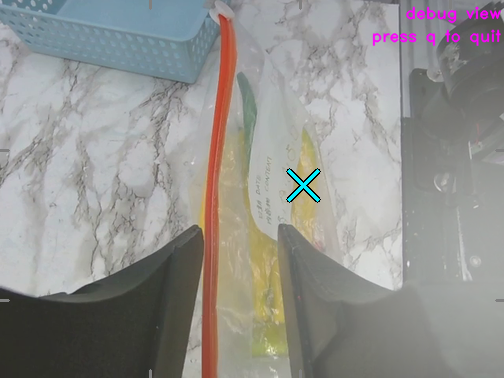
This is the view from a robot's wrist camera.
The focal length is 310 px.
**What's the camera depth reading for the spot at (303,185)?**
24.7 centimetres.

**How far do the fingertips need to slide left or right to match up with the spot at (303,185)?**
Estimate: 4.7 centimetres right.

